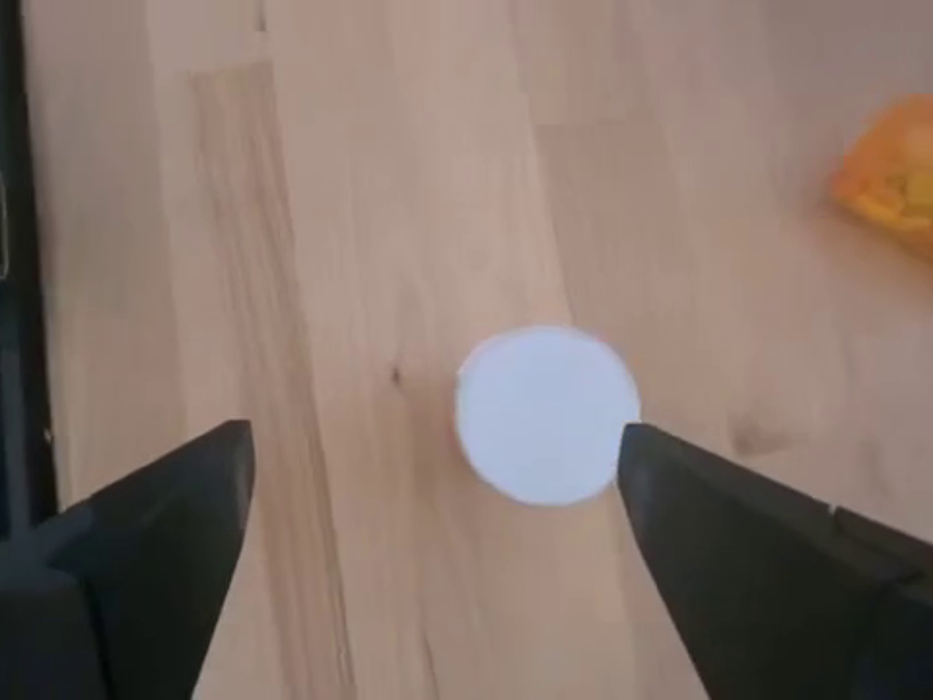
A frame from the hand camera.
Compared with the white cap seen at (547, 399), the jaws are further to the left in the image.
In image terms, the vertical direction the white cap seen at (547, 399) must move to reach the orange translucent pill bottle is up.
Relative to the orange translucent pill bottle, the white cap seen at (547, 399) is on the left in the image.
